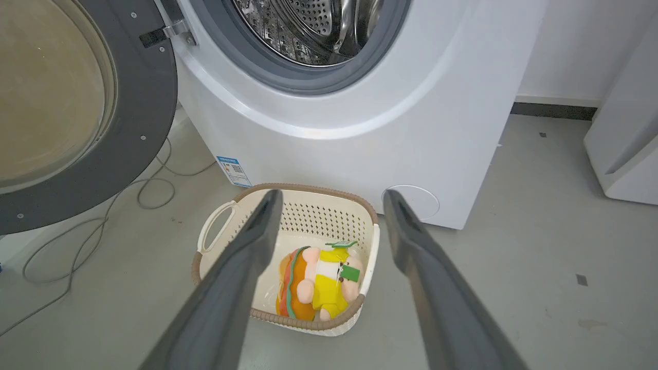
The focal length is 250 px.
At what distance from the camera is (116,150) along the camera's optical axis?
40.0 cm

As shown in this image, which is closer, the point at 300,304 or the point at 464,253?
the point at 300,304

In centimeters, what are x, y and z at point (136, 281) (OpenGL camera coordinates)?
(-45.6, -23.9, -59.4)

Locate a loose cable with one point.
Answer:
(149, 190)

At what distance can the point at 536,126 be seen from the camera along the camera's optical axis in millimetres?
740

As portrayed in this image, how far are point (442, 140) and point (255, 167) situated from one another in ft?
1.380

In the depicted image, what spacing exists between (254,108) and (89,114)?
254 mm

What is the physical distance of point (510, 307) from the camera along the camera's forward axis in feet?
1.418

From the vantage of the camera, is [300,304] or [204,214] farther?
[204,214]

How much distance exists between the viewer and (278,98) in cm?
46.0

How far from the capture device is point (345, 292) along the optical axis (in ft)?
1.323

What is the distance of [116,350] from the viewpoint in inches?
19.11

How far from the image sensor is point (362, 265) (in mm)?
433

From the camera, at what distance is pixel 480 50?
0.921ft

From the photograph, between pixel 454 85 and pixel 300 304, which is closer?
pixel 454 85

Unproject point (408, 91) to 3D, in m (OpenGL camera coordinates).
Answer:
(0.117, 0.131, -0.361)

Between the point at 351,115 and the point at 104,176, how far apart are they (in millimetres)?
417

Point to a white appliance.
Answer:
(627, 128)

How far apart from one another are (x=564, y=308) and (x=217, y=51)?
75.0 cm
